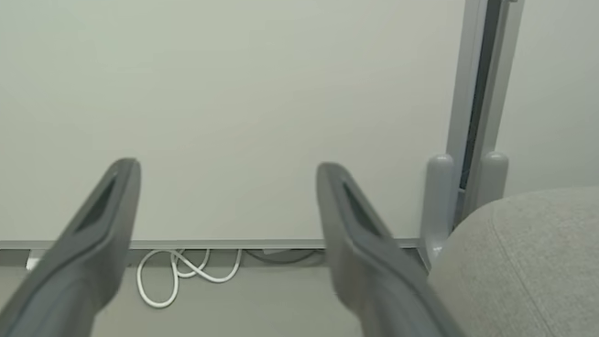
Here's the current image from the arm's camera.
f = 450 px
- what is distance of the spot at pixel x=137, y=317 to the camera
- It's about 74.2 cm away.
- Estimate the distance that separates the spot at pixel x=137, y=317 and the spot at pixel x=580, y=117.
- Around 76.1 cm, point to point.
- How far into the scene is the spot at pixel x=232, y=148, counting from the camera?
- 71.3 cm, roughly.
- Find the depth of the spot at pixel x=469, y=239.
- Close to 43.7 cm.
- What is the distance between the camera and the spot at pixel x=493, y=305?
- It's 36.5 cm away.
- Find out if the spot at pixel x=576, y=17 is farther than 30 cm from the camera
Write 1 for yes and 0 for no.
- 1
